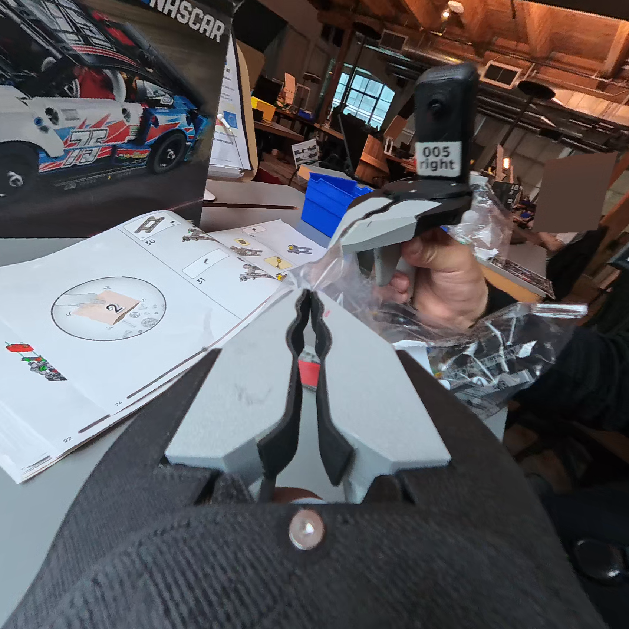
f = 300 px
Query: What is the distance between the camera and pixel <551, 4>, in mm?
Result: about 2877mm
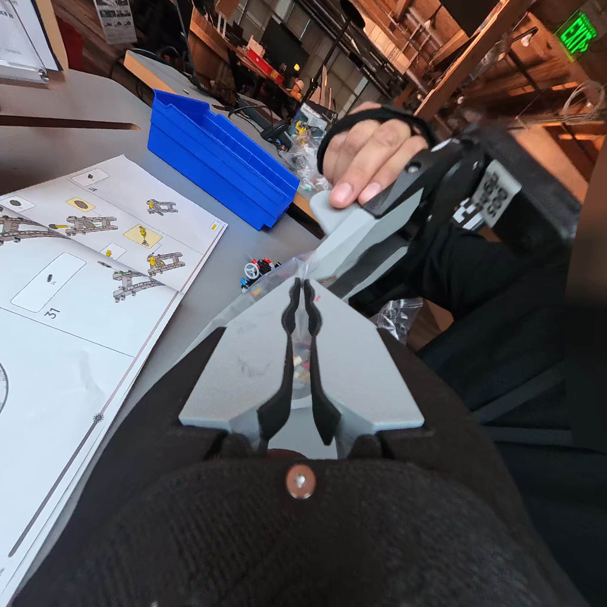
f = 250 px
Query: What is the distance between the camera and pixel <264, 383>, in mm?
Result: about 74mm
